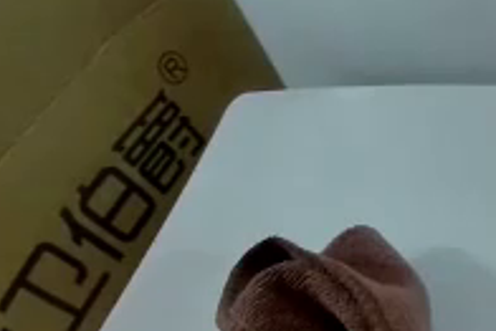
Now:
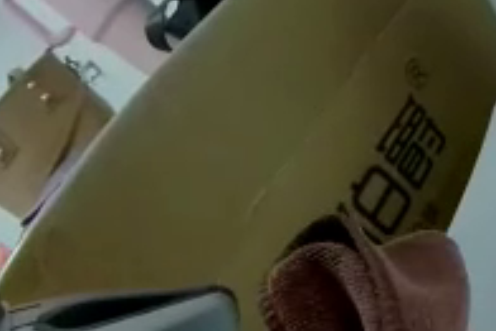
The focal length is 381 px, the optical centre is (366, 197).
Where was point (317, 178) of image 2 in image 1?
[37, 178]
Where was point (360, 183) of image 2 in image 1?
[90, 185]
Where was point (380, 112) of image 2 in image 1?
[120, 108]
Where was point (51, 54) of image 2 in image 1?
out of view
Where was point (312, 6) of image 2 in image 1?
out of view
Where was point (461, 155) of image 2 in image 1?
hidden
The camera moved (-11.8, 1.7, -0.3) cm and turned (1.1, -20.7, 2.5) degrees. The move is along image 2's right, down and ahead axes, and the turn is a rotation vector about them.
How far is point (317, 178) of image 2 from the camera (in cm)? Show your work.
In image 1: (37, 178)
Lens distortion: too large to triangulate
Estimated depth: about 33.8 cm
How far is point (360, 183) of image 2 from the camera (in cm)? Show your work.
In image 1: (90, 185)
Lens distortion: too large to triangulate
Estimated depth: about 36.9 cm
